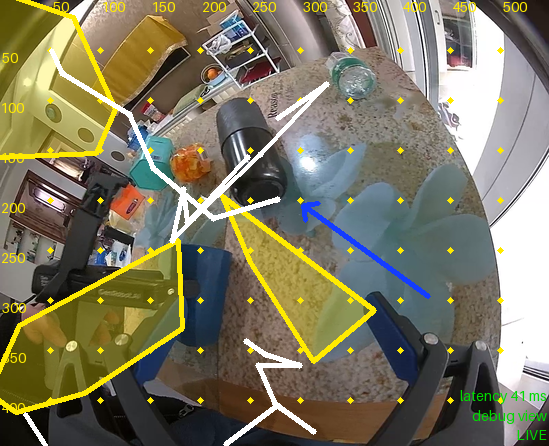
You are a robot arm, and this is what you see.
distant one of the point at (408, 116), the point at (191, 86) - The point at (191, 86)
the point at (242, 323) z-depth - 230 mm
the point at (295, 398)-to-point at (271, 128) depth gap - 152 mm
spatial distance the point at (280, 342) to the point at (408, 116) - 326 mm
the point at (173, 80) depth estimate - 1391 mm
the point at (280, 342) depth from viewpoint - 201 mm
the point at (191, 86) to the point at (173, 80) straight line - 200 mm
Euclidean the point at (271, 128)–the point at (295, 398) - 381 mm
